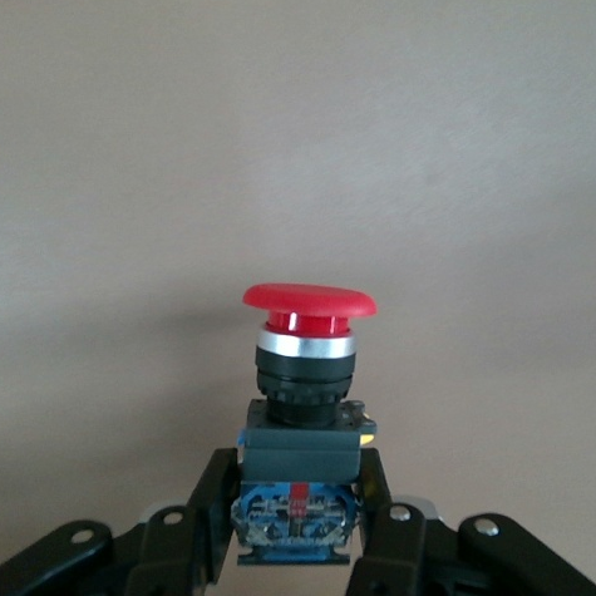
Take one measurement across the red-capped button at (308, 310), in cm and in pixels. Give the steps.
True span ≈ 3.3 cm
Edges: (254, 306), (371, 315)
Apparent span = √((371 - 254)² + (315 - 306)²) = 117 px
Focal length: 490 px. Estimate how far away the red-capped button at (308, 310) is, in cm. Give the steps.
Distance = focal length · true span / apparent span = 490 · 3.3 / 117 = 13.8 cm
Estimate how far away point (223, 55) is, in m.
0.27
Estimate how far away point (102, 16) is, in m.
0.27
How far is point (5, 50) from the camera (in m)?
0.27
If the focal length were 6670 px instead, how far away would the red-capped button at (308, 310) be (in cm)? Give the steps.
Distance = focal length · true span / apparent span = 6670 · 3.3 / 117 = 188.1 cm
